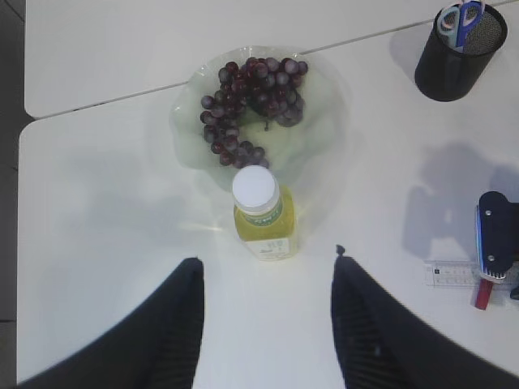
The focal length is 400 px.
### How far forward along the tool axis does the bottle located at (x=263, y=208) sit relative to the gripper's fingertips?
20.7 centimetres

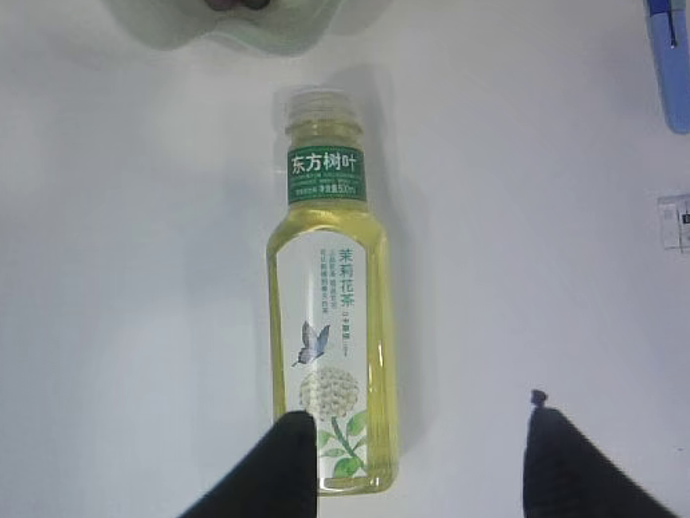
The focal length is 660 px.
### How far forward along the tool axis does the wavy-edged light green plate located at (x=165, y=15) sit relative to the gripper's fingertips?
27.9 centimetres

